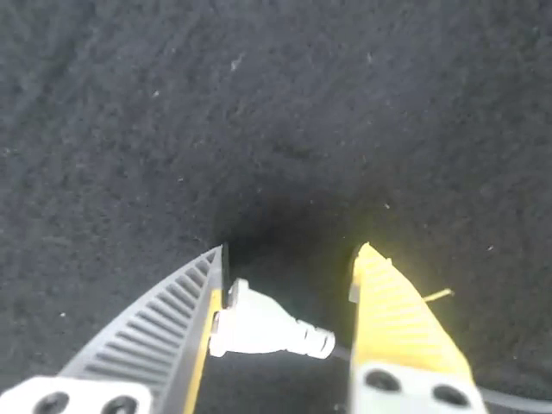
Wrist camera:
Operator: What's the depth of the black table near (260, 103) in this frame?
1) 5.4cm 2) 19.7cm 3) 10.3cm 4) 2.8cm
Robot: 3
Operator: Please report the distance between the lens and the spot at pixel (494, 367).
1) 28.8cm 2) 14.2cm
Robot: 2
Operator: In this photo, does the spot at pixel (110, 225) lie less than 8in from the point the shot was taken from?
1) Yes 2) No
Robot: 1
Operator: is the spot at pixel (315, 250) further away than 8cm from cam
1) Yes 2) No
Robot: 1
